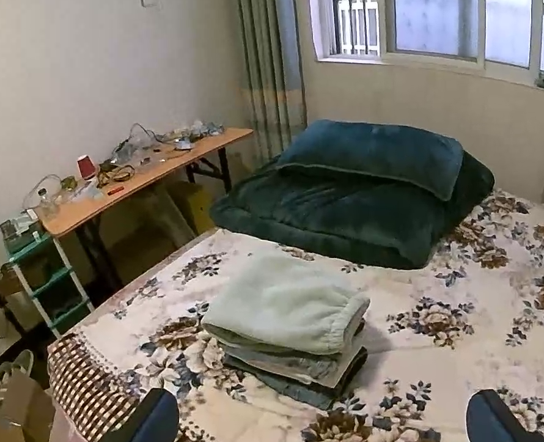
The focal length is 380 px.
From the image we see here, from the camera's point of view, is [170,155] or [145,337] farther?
[170,155]

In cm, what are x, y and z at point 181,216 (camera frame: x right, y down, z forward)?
(-52.1, -3.8, 211.0)

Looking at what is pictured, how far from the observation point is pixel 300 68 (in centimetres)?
220.9

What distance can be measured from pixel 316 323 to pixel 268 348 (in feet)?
0.42

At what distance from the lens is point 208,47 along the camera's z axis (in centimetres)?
220.7

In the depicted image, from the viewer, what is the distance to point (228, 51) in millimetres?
2321

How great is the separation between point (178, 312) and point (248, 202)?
21.59 inches

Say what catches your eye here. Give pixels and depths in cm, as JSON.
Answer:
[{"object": "floral bedspread", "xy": [508, 324], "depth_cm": 85.2}]

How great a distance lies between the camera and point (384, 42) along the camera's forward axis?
187.1cm

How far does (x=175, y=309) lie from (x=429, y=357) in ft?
2.51

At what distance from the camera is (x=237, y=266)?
126.5 cm

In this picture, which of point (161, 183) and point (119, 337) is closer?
point (119, 337)

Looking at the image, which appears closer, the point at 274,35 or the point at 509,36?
the point at 509,36

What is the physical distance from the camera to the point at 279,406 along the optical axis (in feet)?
2.54

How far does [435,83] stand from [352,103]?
0.54 m

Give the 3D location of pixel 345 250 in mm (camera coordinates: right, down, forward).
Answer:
(239, 96, 1199)

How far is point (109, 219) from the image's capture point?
2067 millimetres

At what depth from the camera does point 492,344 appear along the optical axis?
813 mm
